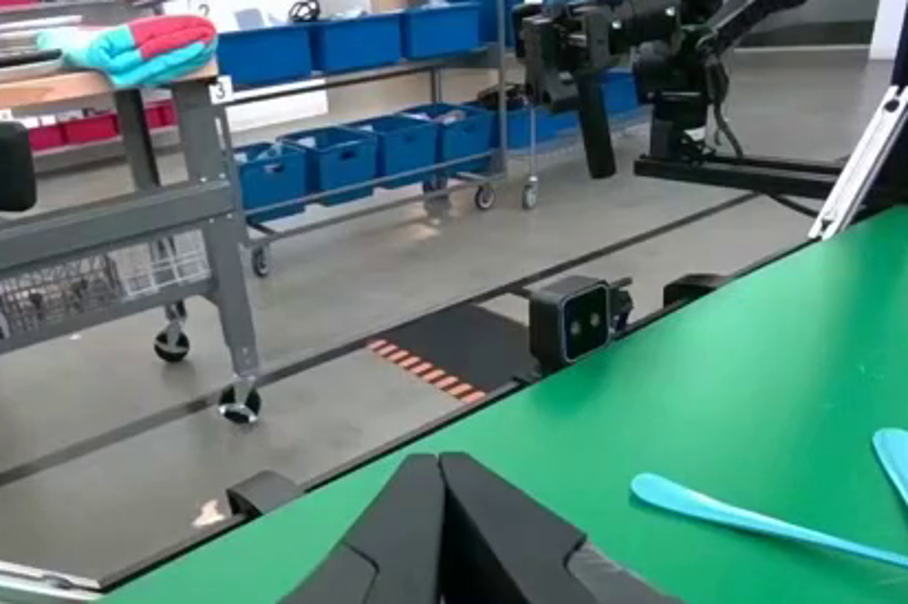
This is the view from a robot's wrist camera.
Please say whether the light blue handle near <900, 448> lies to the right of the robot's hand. yes
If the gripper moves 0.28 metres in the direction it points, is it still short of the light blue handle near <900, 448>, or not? no
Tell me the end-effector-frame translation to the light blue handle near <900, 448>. right: 0.244 metres, down: 0.101 metres, forward: 0.203 metres
